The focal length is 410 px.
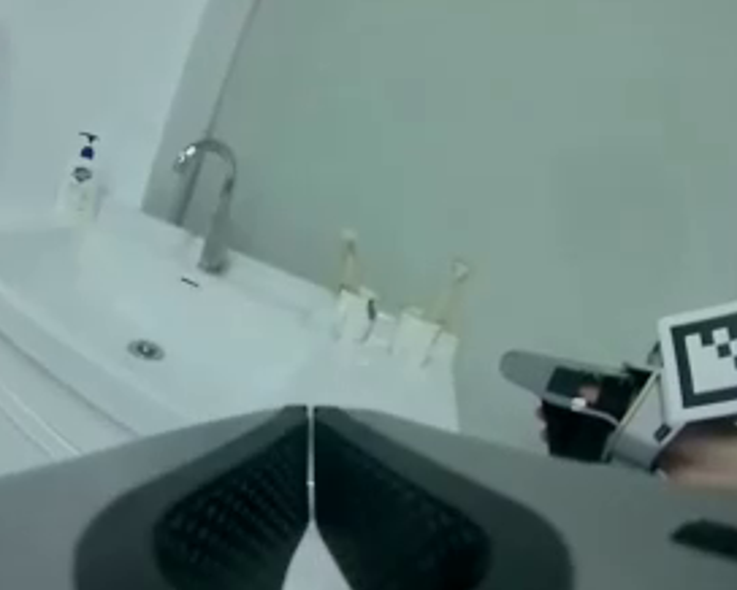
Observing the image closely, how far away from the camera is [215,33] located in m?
0.825

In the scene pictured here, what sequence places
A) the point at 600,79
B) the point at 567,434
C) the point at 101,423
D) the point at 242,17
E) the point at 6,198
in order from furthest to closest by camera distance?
the point at 242,17, the point at 600,79, the point at 6,198, the point at 101,423, the point at 567,434

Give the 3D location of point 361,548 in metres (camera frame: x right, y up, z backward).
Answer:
(0.000, -0.063, -0.097)

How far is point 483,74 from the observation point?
2.737ft

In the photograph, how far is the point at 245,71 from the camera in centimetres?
92.3

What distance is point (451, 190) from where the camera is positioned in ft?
2.931

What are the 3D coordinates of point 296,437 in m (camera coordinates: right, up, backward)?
(-0.018, -0.037, -0.104)

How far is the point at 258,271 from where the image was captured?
83.3 centimetres

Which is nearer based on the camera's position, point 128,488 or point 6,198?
point 128,488

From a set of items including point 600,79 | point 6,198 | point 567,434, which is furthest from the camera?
point 600,79

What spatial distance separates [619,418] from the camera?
254 millimetres

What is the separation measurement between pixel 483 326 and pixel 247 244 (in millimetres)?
599

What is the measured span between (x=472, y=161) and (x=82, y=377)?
2.722ft

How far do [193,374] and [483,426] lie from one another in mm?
659

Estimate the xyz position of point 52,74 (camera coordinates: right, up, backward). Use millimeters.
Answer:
(-929, 619, -868)

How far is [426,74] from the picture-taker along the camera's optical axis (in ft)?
2.803

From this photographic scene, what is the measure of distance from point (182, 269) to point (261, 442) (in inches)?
29.56

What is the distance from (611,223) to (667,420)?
759 mm

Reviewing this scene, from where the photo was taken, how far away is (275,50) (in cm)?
90.1

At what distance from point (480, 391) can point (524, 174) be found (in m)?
0.500

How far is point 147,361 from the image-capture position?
2.181 feet

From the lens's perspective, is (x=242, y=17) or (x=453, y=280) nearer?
(x=453, y=280)

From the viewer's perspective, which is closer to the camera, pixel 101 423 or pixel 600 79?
pixel 101 423
